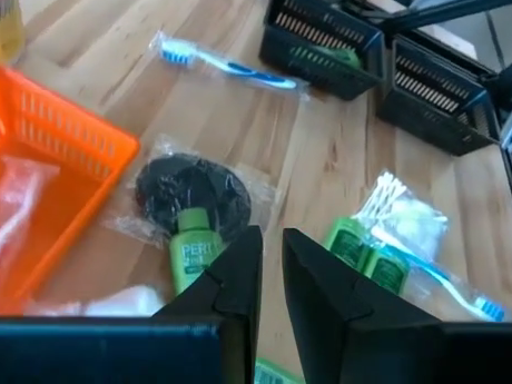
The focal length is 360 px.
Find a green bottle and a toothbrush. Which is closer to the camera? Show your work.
Green bottle: pixel (350, 235), depth ≈ 31.4 cm
Toothbrush: pixel (181, 51), depth ≈ 37.7 cm
Compare the depths: 31.4 < 37.7
Closer to the camera: green bottle
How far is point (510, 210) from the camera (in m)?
0.454
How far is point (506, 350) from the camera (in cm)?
3.5
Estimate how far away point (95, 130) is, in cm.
24.9
